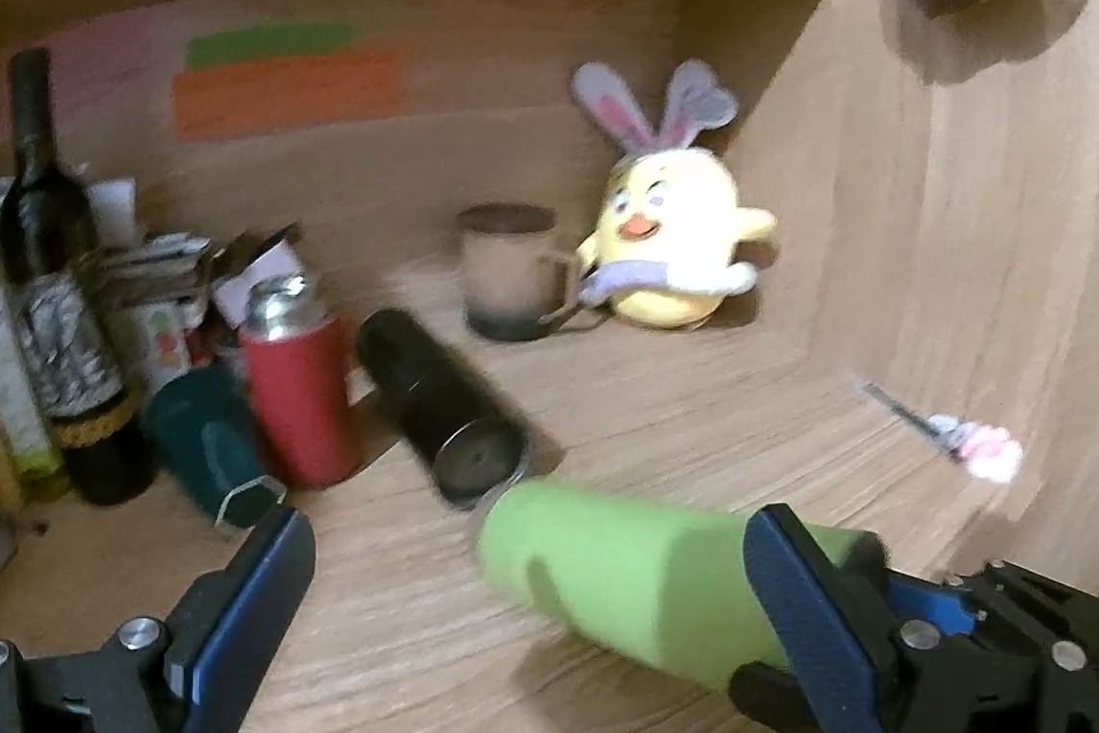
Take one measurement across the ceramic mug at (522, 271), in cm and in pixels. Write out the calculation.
Actual size ≈ 10.2 cm
Opposite edges: (461, 275), (573, 268)
Size in pixels = √((573 - 461)² + (275 - 268)²) = 112 px
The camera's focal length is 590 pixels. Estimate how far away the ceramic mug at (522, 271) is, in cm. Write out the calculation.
Distance = focal length × actual size / size in pixels = 590 × 10.2 / 112 = 53.7 cm
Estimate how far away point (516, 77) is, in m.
0.532
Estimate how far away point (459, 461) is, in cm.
32.7
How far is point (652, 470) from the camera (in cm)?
37.4
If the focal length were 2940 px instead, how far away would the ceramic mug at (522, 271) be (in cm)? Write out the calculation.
Distance = focal length × actual size / size in pixels = 2940 × 10.2 / 112 = 267.7 cm
